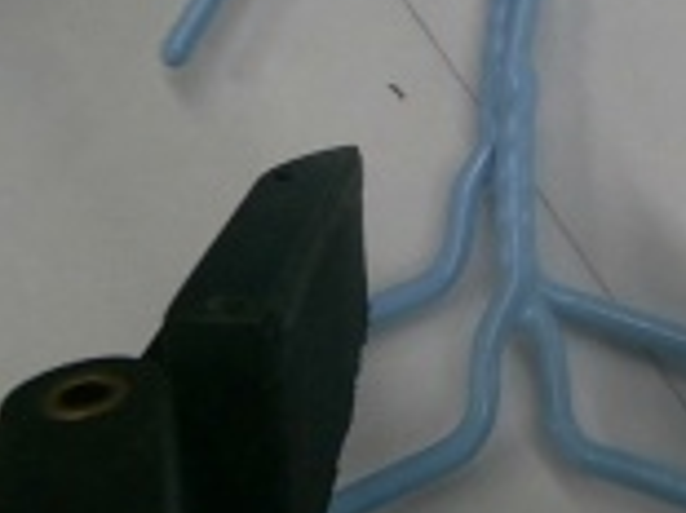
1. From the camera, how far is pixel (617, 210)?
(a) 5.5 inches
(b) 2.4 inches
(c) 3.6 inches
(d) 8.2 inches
a
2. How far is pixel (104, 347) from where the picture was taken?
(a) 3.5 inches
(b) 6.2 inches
b
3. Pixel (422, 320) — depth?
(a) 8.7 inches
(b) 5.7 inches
b
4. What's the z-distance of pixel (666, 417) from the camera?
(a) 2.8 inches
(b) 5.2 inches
b
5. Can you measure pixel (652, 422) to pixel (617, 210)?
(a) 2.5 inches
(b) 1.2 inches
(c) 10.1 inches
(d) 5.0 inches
b
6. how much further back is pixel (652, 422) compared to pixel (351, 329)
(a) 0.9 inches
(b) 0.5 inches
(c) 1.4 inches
c
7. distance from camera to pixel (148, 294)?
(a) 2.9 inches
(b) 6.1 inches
b
